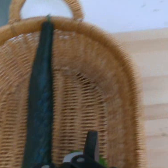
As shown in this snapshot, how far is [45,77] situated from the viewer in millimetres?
371

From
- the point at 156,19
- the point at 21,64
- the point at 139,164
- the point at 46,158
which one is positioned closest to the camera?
the point at 139,164

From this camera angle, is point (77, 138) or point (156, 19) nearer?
point (77, 138)

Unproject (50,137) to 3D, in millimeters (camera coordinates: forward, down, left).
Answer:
(351, 68, 43)

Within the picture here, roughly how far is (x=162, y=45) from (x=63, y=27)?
0.174 m

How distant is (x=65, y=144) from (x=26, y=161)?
0.064 m

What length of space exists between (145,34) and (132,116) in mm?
195

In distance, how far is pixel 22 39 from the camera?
417mm

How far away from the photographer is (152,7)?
509 millimetres

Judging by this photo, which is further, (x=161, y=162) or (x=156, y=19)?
(x=156, y=19)

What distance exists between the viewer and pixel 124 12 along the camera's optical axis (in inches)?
20.16

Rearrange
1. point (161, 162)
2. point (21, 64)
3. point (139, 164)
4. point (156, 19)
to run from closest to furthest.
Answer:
point (139, 164), point (161, 162), point (21, 64), point (156, 19)

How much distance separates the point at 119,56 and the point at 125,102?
0.210 ft

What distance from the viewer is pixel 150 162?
37.9cm

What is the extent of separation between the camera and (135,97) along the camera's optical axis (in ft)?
1.106

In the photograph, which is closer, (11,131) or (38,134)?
(38,134)

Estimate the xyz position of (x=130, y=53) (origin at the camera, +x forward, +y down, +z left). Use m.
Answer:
(0.461, -0.052, -0.080)

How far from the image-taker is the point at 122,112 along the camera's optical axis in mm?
372

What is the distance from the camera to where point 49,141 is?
0.349 m

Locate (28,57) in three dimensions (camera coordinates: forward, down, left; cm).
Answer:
(43.3, -4.2, 8.6)

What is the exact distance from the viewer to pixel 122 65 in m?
0.374

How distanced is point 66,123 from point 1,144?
0.095 metres

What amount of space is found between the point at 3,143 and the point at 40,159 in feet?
0.291
